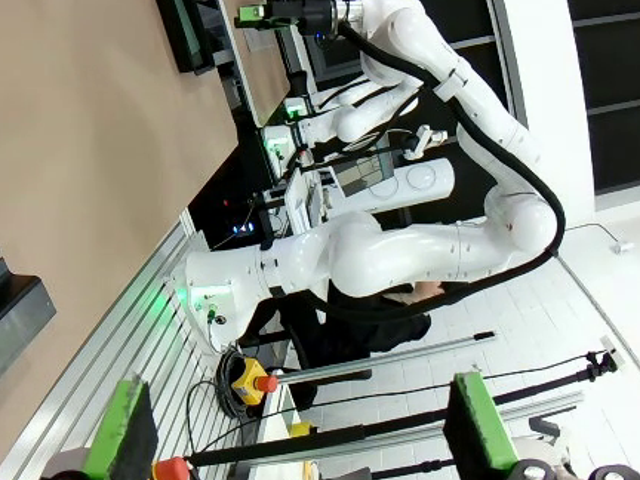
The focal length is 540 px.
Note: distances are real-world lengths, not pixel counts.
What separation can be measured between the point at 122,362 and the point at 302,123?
5.008 feet

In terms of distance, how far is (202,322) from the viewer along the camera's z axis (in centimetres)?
97.7

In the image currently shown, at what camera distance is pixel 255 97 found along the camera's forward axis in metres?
2.070

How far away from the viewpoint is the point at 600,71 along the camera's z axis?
4.663 metres

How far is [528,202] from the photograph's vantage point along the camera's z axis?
0.893 metres

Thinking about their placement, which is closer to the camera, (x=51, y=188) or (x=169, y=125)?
(x=51, y=188)

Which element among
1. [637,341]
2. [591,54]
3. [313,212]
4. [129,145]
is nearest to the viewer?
[129,145]

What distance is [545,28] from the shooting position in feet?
14.307

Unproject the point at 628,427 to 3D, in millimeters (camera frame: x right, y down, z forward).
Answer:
(1814, 1093, 2647)

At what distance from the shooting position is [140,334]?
817mm

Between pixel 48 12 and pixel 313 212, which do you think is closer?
pixel 48 12

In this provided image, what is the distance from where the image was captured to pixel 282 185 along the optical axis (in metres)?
2.157

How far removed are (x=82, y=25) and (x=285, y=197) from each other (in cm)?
157.6

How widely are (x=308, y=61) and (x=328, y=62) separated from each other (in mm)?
184

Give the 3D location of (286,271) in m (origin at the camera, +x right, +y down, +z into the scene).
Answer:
(-0.063, 0.061, 1.015)

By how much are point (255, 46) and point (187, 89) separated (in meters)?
1.513

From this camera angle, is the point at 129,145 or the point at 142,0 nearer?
the point at 129,145

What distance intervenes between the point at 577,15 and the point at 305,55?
2.676 m

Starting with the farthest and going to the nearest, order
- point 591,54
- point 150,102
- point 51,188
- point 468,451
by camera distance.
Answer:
point 591,54, point 150,102, point 51,188, point 468,451

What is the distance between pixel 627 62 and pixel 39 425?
5.693 m

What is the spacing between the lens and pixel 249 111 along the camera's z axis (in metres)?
1.964

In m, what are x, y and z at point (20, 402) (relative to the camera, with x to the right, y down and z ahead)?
(-0.213, 0.116, 0.329)

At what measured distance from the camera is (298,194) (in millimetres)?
2335
